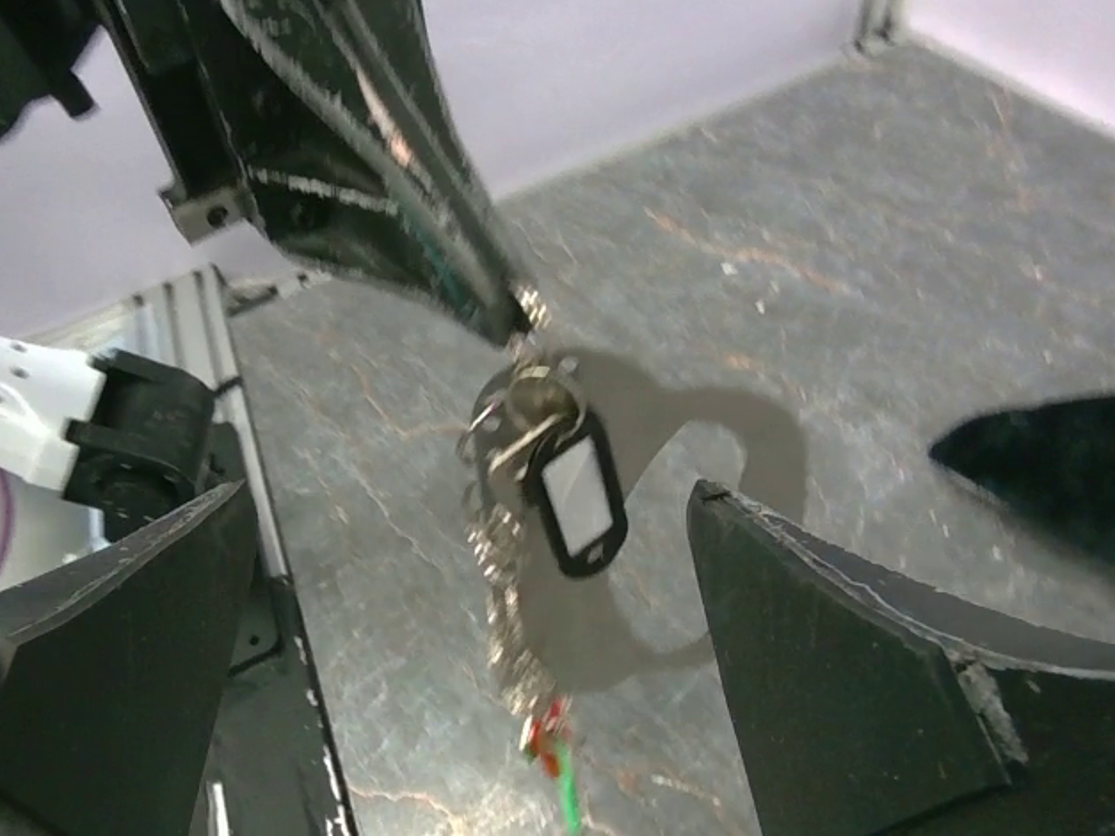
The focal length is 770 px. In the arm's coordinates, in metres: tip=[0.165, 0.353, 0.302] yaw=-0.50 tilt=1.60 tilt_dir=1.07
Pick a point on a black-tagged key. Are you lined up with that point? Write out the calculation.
Black-tagged key: pixel (573, 490)
Where the gripper would land if lowered straight down: below the image
Error right in the image ≈ 0.020 m
Error up in the image ≈ 0.011 m
Image right, in the arm's axes = (cos(yaw), sin(yaw)) = (cos(-0.50), sin(-0.50)) = (0.878, -0.479)
Image up, in the arm's axes = (-sin(yaw), cos(yaw)) = (0.479, 0.878)
Move = error right × image right + error up × image up = 0.020 × (0.878, -0.479) + 0.011 × (0.479, 0.878) = (0.023, 0.000) m
New position = tip + move = (0.165, 0.353) + (0.023, 0.000) = (0.188, 0.353) m
Distance to move = √(0.023² + 0.000²) = 0.023 m
Lined up (within 0.02 m)? 0.023 ≥ 0.02, so no
